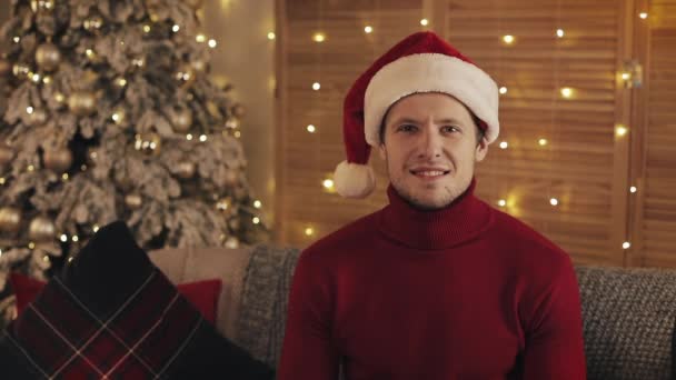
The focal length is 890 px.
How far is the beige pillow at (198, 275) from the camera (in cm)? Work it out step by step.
Edge pixels: (148, 253), (250, 253)
Physical span: about 25.2 cm
Apparent span = 250 - 148 = 102 px
Depth = focal length * physical span / apparent span = 890 * 25.2 / 102 = 219.9 cm
